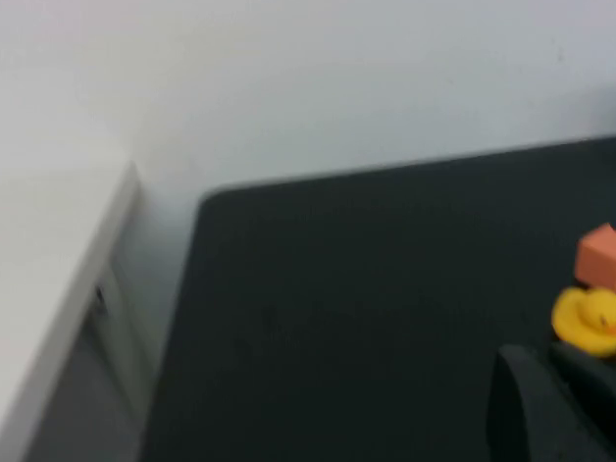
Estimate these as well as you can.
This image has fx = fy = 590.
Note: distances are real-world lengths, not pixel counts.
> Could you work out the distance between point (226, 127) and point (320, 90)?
11.6 centimetres
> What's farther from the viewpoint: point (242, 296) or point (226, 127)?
point (226, 127)
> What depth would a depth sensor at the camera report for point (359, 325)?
47.7 centimetres
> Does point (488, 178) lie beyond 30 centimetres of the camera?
yep
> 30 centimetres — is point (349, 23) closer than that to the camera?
nope
